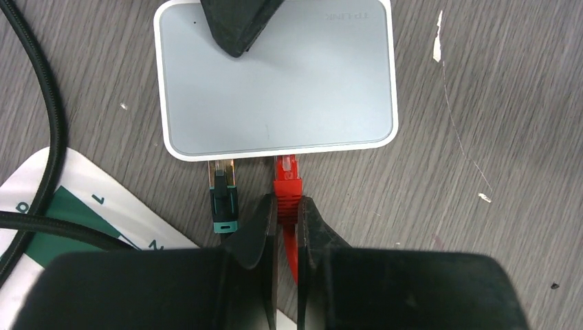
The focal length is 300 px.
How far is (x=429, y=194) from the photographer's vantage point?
0.159 metres

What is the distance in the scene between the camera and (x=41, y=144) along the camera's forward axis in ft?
0.472

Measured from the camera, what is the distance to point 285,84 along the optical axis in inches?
5.07

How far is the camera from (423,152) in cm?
15.8

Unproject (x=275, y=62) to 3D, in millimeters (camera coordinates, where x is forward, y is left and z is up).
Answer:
(128, 7, 44)

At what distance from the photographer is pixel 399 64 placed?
155 millimetres

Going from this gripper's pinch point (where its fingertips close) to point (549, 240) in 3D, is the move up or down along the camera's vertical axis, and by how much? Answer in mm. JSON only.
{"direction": "down", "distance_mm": 24}

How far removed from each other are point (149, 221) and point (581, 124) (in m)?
0.238

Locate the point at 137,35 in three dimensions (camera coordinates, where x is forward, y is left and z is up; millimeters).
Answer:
(145, 76, 64)

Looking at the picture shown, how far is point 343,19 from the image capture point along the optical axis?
0.425ft

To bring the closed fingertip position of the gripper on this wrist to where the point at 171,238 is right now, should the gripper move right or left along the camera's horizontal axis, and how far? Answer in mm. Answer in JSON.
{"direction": "left", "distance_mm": 57}

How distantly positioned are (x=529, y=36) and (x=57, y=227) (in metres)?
0.258

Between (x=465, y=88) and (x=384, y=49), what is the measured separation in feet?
0.195

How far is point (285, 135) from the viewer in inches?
5.13

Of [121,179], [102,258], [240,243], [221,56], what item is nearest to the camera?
[102,258]

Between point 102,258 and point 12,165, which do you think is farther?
point 12,165

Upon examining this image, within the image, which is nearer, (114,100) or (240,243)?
(240,243)

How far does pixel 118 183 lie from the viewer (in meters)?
0.147

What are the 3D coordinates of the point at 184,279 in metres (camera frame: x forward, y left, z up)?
(0.032, 0.012, -0.012)

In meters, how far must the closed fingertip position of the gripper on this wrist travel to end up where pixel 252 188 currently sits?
0.018

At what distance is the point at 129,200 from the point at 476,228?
0.184m

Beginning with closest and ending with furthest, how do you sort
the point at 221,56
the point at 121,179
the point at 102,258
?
the point at 102,258, the point at 221,56, the point at 121,179

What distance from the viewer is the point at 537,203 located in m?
0.164

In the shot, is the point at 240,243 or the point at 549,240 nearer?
the point at 240,243

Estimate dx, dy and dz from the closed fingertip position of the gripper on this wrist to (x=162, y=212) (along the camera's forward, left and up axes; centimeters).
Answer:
(0.0, 6.2, -0.5)

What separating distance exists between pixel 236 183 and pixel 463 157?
4.81 inches
